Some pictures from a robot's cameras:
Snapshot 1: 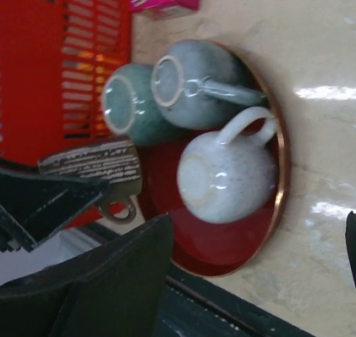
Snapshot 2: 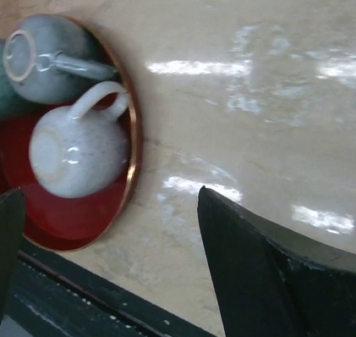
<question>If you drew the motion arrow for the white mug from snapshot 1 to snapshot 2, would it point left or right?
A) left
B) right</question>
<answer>A</answer>
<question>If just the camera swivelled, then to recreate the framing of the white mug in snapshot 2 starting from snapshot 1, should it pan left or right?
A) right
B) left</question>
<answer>A</answer>
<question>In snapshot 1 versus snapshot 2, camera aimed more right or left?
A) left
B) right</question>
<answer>A</answer>
